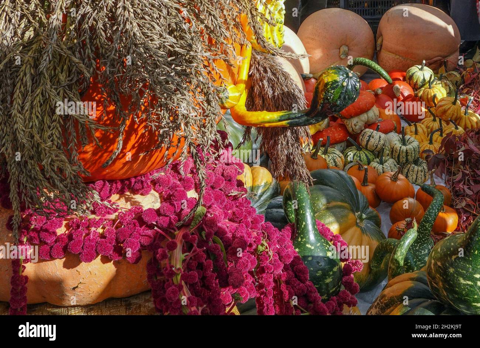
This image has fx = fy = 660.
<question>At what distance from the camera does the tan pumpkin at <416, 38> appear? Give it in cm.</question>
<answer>252.5</answer>
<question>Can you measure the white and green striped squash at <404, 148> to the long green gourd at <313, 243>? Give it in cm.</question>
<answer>91.0</answer>
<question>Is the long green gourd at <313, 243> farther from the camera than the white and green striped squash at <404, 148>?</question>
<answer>no</answer>
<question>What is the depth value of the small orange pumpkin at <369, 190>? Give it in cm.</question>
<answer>186.5</answer>
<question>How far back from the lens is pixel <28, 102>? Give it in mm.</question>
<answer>969</answer>
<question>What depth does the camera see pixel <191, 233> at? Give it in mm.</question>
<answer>1069</answer>
